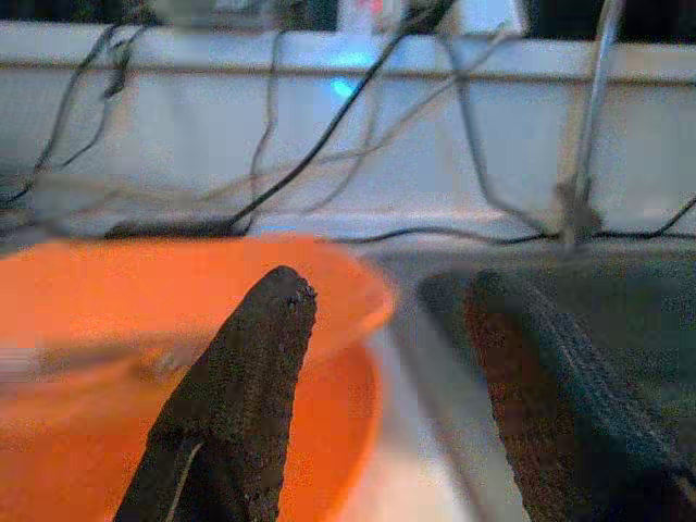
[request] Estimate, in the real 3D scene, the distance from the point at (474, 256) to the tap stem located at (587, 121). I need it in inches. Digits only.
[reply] 7.6
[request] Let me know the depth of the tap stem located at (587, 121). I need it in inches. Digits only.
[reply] 19.1
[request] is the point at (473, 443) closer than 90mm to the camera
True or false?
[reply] False.
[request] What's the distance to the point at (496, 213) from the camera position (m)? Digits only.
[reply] 0.550
